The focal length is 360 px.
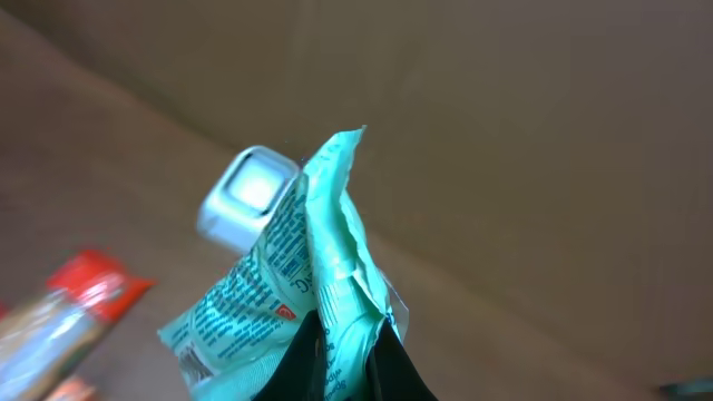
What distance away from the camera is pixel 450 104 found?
17.42 inches

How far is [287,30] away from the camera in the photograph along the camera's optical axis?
18.29 inches

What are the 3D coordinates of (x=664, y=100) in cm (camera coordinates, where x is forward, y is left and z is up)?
(35.6, -31.0, 9.8)

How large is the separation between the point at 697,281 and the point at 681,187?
0.15m

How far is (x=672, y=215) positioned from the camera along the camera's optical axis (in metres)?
0.42

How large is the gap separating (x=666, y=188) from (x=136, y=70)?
0.79m

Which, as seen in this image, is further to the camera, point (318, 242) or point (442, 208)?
point (442, 208)

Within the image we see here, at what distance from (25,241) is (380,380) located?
0.54 m

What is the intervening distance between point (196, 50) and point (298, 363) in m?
0.58

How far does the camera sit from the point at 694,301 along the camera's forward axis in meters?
0.48

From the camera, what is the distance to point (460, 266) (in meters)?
0.61

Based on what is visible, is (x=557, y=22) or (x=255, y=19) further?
(x=255, y=19)

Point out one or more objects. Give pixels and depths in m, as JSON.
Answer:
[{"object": "white scanner", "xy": [247, 192], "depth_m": 0.490}, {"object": "table", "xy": [534, 145], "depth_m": 0.433}, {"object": "teal packet", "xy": [292, 283], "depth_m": 0.103}]

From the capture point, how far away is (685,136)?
36.7 centimetres

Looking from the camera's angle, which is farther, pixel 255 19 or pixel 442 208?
pixel 442 208

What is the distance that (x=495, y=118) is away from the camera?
432 mm

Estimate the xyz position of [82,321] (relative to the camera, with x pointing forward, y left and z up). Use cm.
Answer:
(36.9, 27.9, -12.6)

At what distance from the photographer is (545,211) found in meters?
0.48
